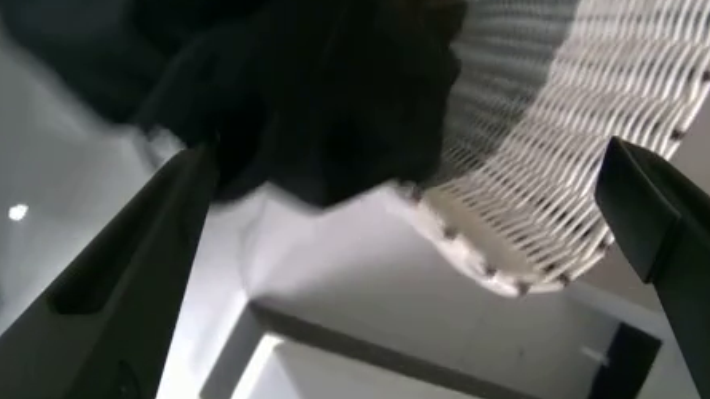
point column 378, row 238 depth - 79.0 cm
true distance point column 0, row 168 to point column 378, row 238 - 48.7 cm
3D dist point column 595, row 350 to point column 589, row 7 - 85.6 cm
